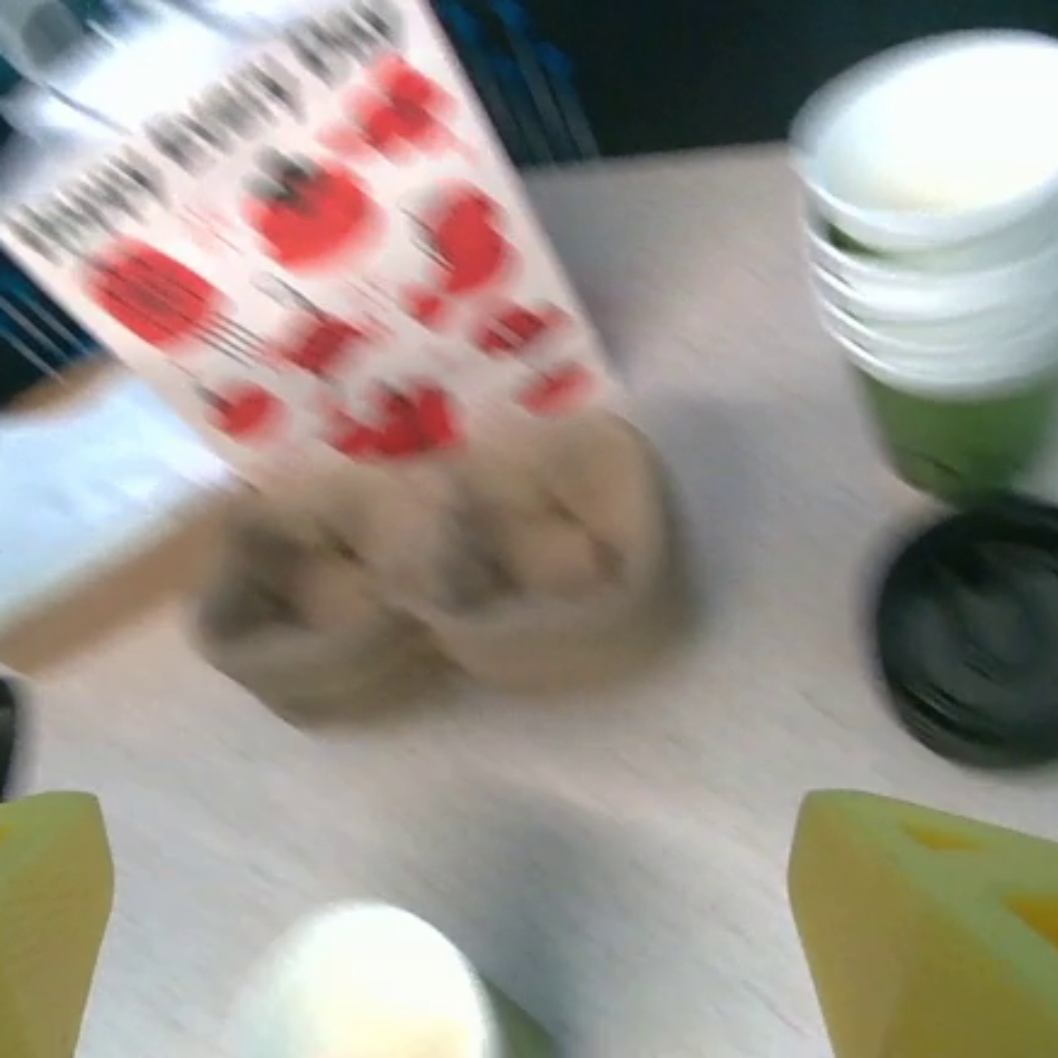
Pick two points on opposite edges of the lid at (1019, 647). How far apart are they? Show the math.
Actual size ≈ 8.8 cm
Edges: (972, 507), (1056, 758)
Size in pixels = √((1056 − 972)² + (758 − 507)²) = 265 px
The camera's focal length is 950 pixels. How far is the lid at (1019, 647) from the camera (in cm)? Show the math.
Distance = focal length × actual size / size in pixels = 950 × 8.8 / 265 = 31.5 cm
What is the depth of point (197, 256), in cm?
43.9
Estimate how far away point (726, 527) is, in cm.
45.9
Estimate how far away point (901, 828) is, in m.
0.08
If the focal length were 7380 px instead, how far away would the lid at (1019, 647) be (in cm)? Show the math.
Distance = focal length × actual size / size in pixels = 7380 × 8.8 / 265 = 245.1 cm
